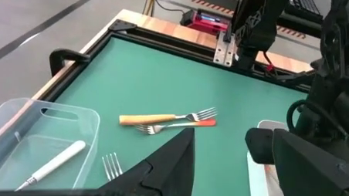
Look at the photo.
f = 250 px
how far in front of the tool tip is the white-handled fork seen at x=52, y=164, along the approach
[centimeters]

22.6 centimetres

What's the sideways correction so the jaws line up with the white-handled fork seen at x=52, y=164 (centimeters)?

Left: 25.8 centimetres

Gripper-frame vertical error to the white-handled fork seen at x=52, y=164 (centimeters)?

Down: 17.6 centimetres

